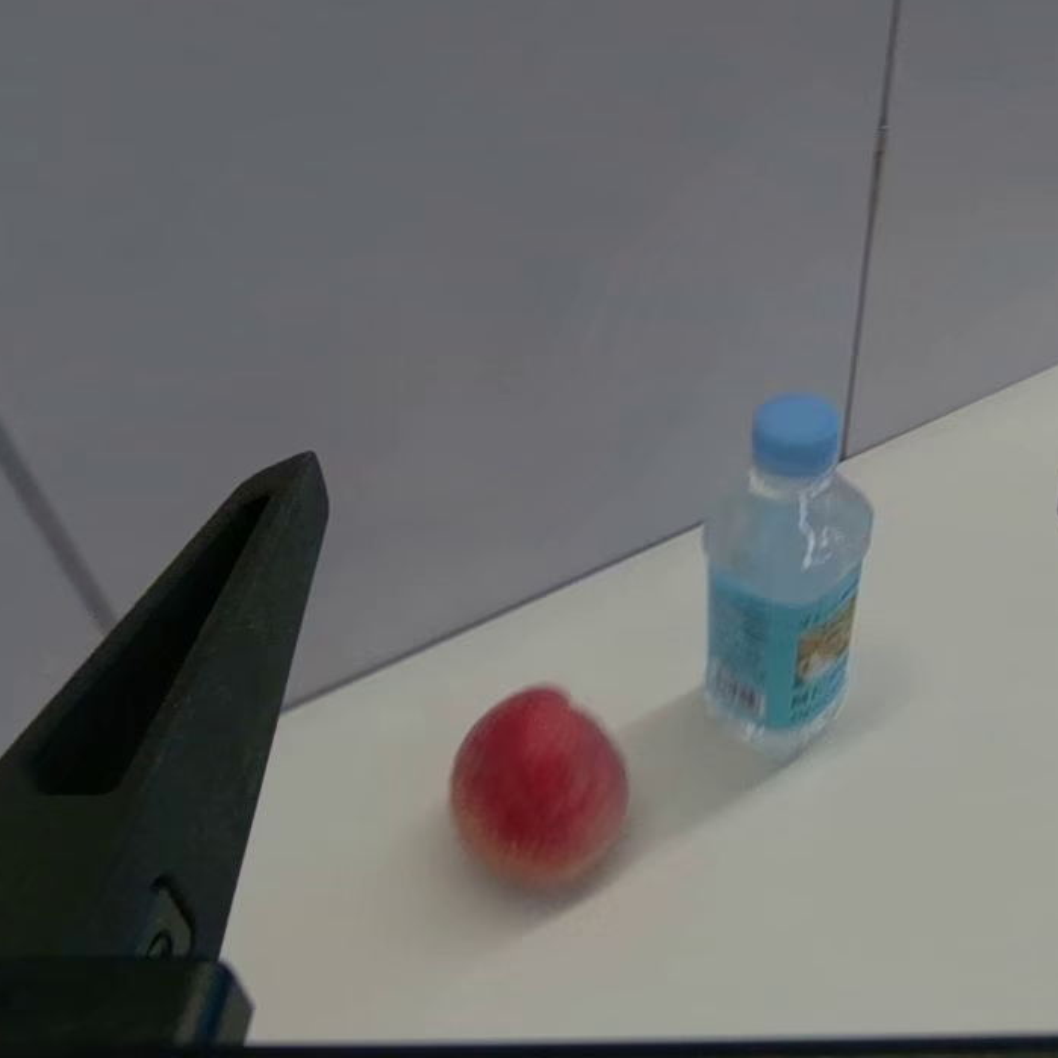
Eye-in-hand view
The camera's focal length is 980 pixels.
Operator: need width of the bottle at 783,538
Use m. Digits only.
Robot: 0.060
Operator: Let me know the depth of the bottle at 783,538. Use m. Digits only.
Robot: 0.377
